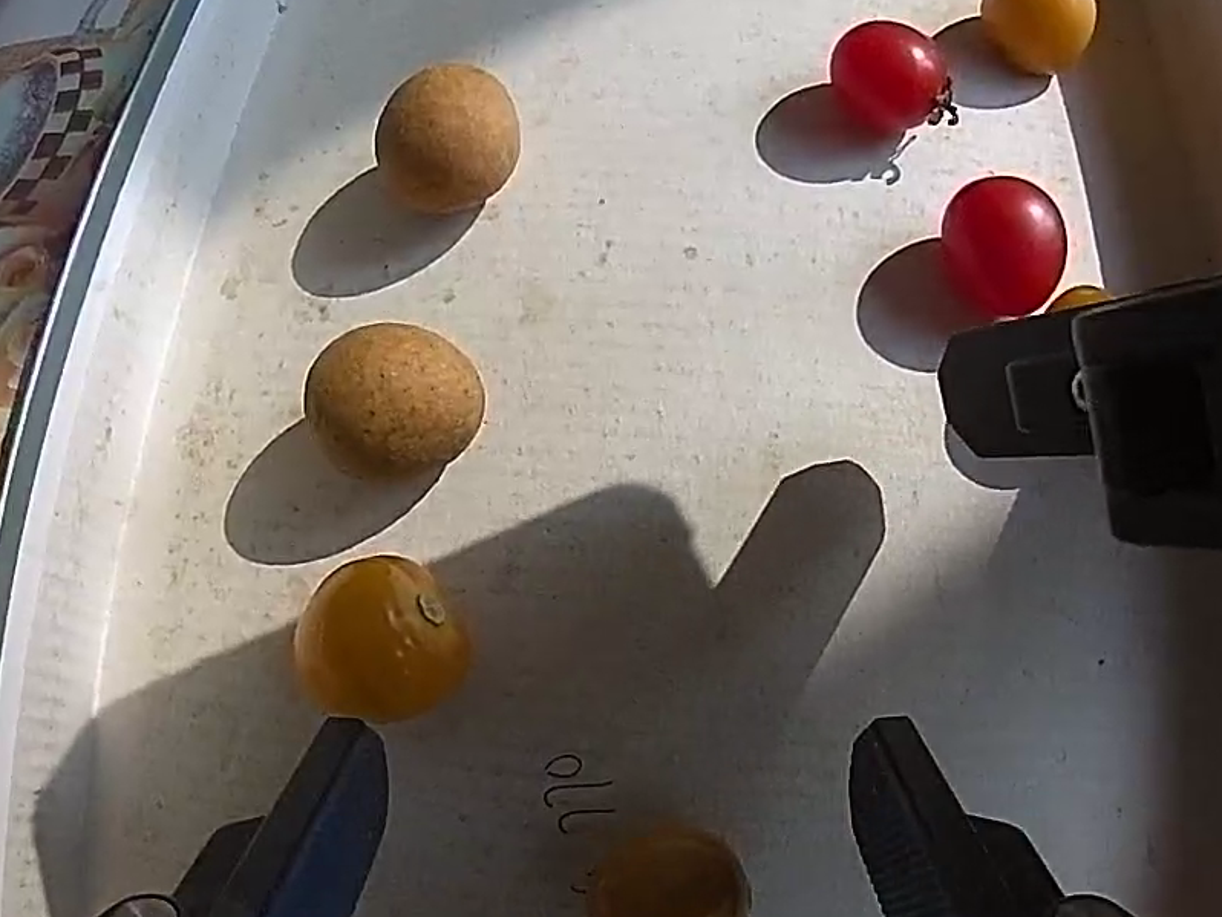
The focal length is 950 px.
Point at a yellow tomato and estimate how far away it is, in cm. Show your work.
Position in the image: (382, 649)
Opposite edges: (329, 574), (420, 712)
Apparent size = √((420 - 329)² + (712 - 574)²) = 165 px
Real size ≈ 2.3 cm
Depth = focal length × real size / apparent size = 950 × 2.3 / 165 = 13.2 cm
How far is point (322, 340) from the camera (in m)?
0.160
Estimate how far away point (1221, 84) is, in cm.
15.4
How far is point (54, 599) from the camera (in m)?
0.132
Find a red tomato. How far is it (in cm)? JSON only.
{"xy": [1003, 234], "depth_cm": 14.2}
